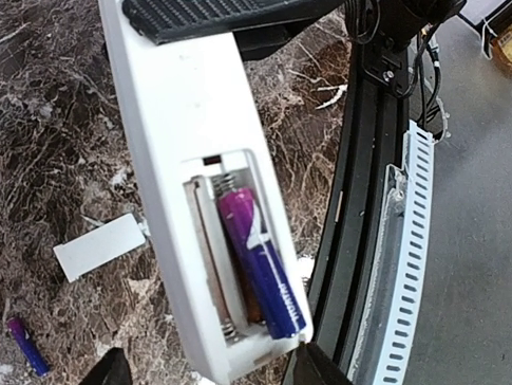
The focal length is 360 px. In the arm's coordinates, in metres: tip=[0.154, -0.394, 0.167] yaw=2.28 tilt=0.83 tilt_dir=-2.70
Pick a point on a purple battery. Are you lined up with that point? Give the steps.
Purple battery: pixel (239, 208)
Going straight down, the gripper lands at: (214, 362)
Offset right in the image ≈ 0.003 m
Offset up in the image ≈ 0.041 m
Image right, in the arm's axes = (cos(yaw), sin(yaw)) = (cos(2.28), sin(2.28)) = (-0.651, 0.759)
Image up, in the arm's axes = (-sin(yaw), cos(yaw)) = (-0.759, -0.651)
Move = offset right × image right + offset up × image up = 0.003 × (-0.651, 0.759) + 0.041 × (-0.759, -0.651) = (-0.033, -0.024) m
New position = tip + move = (0.154, -0.394) + (-0.033, -0.024) = (0.121, -0.418) m
Distance to move = √((-0.033)² + (-0.024)²) = 0.041 m
Lined up (within 0.02 m)? 0.041 ≥ 0.02, so no
